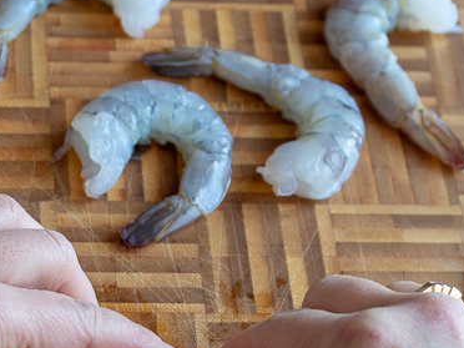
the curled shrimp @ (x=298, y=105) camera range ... 57.0 centimeters
